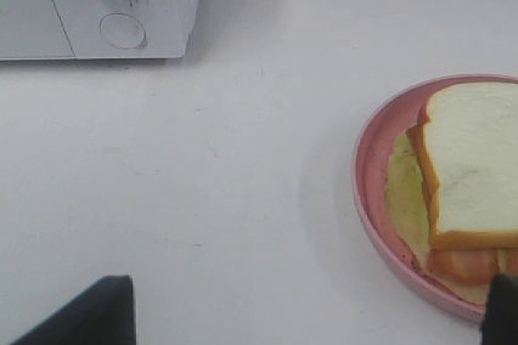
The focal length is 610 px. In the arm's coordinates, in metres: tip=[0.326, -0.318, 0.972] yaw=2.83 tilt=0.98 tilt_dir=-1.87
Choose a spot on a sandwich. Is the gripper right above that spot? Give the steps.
Sandwich: pixel (504, 185)
Where the gripper would land: below the image
Error right in the image ≈ 0.124 m
Error up in the image ≈ 0.165 m
Image right, in the arm's axes = (cos(yaw), sin(yaw)) = (cos(2.83), sin(2.83)) = (-0.952, 0.307)
Image up, in the arm's axes = (-sin(yaw), cos(yaw)) = (-0.307, -0.952)
Move = error right · image right + error up · image up = 0.124 · (-0.952, 0.307) + 0.165 · (-0.307, -0.952) = (-0.169, -0.119) m
New position = tip + move = (0.326, -0.318) + (-0.169, -0.119) = (0.157, -0.437) m
Length of the move = √((-0.169)² + (-0.119)²) = 0.207 m
Lined up (within 0.02 m)? 0.207 ≥ 0.02, so no
